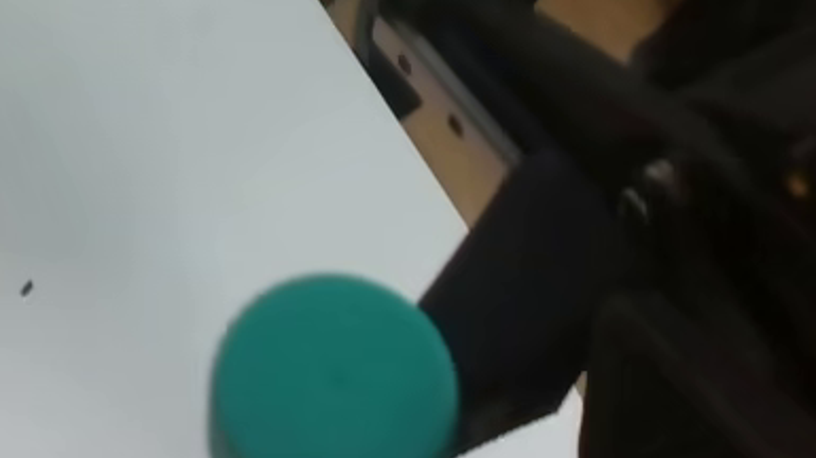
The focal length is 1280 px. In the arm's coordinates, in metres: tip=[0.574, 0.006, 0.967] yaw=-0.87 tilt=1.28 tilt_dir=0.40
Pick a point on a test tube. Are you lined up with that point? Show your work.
Test tube: pixel (333, 389)
Going straight down, the gripper lands at: (280, 386)
Offset right in the image ≈ -0.009 m (measured in the arm's xy plane; from this camera angle, the point appears right of the landing spot)
Offset up in the image ≈ -0.009 m
Image right, in the arm's axes = (cos(yaw), sin(yaw)) = (cos(-0.87), sin(-0.87)) = (0.645, -0.764)
Image up, in the arm's axes = (-sin(yaw), cos(yaw)) = (0.764, 0.645)
Move = offset right * image right + offset up * image up = -0.009 * (0.645, -0.764) + (-0.009) * (0.764, 0.645) = (-0.013, 0.001) m
Target = tip + move = (0.574, 0.006) + (-0.013, 0.001) = (0.561, 0.007) m
Length of the move = sqrt((-0.013)^2 + 0.001^2) = 0.013 m
Lined up (within 0.02 m)? 0.013 < 0.02, so yes
